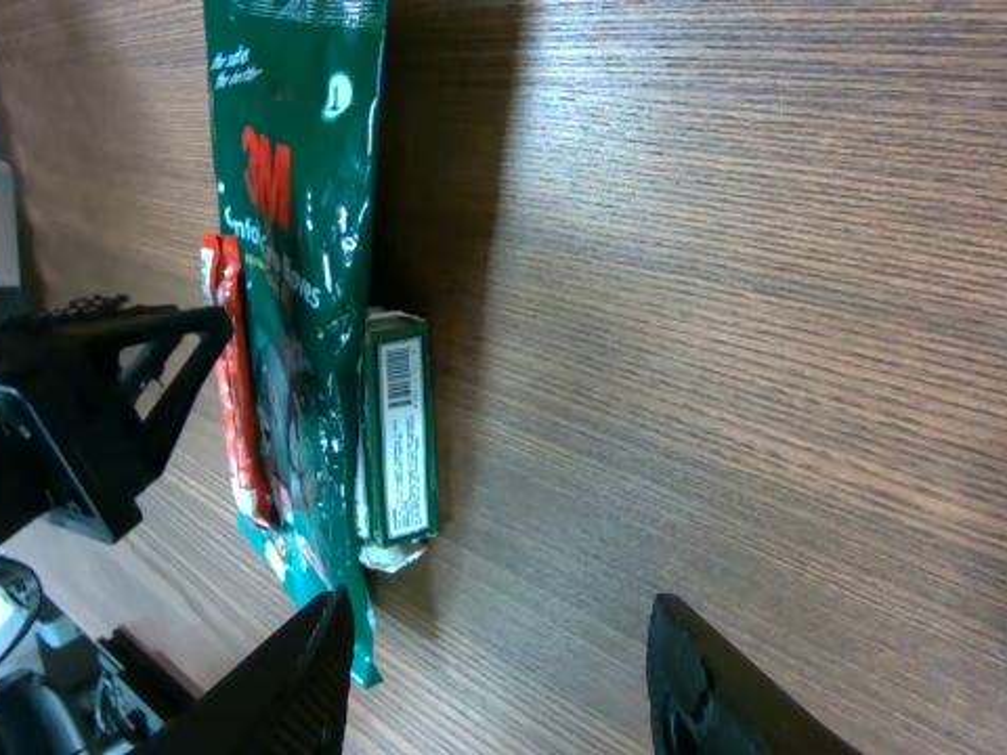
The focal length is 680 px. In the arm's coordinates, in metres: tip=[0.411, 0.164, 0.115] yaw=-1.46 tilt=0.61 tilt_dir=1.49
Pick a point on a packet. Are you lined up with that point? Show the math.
Packet: at (292, 49)
Where the gripper would land if lowered straight down: (752, 386)
Error right in the image ≈ -0.153 m
Error up in the image ≈ 0.096 m
Image right, in the arm's axes = (cos(yaw), sin(yaw)) = (cos(-1.46), sin(-1.46)) = (0.111, -0.994)
Image up, in the arm's axes = (-sin(yaw), cos(yaw)) = (0.994, 0.111)
Move = error right × image right + error up × image up = -0.153 × (0.111, -0.994) + 0.096 × (0.994, 0.111) = (0.078, 0.163) m
Goal = tip + move = (0.411, 0.164) + (0.078, 0.163) = (0.489, 0.327) m
Length of the move = √(0.078² + 0.163²) = 0.181 m
Lined up (within 0.02 m)? 0.181 ≥ 0.02, so no
